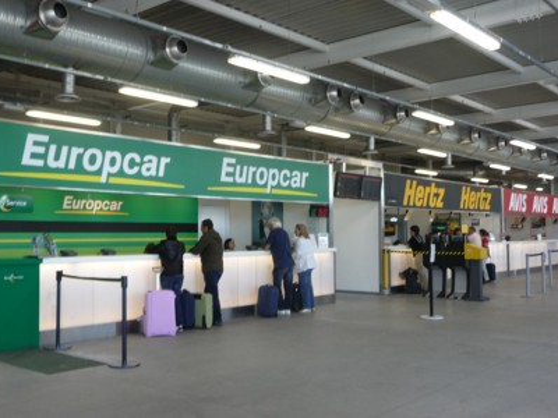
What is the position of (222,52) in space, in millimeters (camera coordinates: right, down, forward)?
(-821, -2275, 8908)

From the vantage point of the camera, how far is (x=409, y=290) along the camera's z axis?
14087 mm

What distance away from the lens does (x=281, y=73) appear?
8.52 m

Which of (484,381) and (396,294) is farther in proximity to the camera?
(396,294)

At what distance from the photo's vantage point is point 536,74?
1256 cm

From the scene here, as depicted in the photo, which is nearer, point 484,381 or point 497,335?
point 484,381

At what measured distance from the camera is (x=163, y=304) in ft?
27.0

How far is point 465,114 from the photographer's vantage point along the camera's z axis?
58.5 feet

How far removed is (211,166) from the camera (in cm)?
1012

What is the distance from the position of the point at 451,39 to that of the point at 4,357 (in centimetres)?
878

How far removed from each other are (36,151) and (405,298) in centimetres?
825

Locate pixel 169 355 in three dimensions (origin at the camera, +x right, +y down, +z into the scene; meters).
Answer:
(-1.23, 1.65, 6.85)

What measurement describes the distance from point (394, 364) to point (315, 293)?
542cm

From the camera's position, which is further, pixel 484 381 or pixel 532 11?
pixel 532 11

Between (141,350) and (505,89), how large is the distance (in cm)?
1155

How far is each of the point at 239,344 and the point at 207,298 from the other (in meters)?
1.36

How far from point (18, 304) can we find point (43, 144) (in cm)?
205

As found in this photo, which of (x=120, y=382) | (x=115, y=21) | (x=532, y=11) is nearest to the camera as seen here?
(x=120, y=382)

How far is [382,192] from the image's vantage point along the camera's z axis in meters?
13.9

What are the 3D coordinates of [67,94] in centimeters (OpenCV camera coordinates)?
(-271, -148, 772)

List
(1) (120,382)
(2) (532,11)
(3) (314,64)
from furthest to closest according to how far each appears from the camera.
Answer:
(3) (314,64)
(2) (532,11)
(1) (120,382)

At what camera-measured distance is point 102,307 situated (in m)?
8.12

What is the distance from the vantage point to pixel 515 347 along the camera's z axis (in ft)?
24.7
